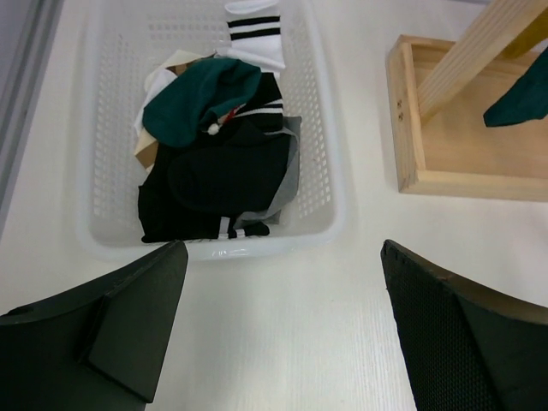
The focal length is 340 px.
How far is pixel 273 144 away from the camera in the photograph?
402 millimetres

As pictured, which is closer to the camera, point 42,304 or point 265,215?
point 42,304

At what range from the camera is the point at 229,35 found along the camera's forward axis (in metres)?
0.465

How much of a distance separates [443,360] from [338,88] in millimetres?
483

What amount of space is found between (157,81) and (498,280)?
535 millimetres

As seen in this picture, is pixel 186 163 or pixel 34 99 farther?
pixel 34 99

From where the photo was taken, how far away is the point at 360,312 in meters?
0.417

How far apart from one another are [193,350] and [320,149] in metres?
0.271

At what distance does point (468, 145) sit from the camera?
1.678ft

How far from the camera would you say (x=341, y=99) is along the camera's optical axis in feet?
1.674

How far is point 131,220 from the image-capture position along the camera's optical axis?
0.386 m

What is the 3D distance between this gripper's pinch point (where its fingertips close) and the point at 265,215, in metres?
0.239

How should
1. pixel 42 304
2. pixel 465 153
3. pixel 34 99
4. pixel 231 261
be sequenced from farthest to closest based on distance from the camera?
1. pixel 465 153
2. pixel 34 99
3. pixel 231 261
4. pixel 42 304

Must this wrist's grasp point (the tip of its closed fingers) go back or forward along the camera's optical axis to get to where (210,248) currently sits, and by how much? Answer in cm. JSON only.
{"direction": "forward", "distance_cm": 16.6}

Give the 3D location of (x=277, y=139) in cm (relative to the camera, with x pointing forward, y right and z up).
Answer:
(40.1, -0.1, 8.0)

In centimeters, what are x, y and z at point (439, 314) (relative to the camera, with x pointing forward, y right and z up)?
(9.4, 4.5, -3.1)

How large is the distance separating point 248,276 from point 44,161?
0.982ft

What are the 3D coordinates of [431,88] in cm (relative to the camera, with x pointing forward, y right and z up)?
(43.2, 19.9, 15.3)

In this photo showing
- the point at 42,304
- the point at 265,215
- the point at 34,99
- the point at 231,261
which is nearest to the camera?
the point at 42,304

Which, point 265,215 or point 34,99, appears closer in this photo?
point 265,215

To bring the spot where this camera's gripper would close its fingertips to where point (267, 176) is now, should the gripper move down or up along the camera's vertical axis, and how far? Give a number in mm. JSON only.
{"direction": "up", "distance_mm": 54}

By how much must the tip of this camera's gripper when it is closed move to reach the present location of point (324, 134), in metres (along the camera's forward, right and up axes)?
(0.223, 0.050, 0.099)

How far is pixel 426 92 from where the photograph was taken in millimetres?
443

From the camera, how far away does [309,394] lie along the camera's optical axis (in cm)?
38.1

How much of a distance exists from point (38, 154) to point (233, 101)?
265 mm

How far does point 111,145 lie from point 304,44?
265 millimetres

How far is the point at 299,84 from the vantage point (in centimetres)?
43.8
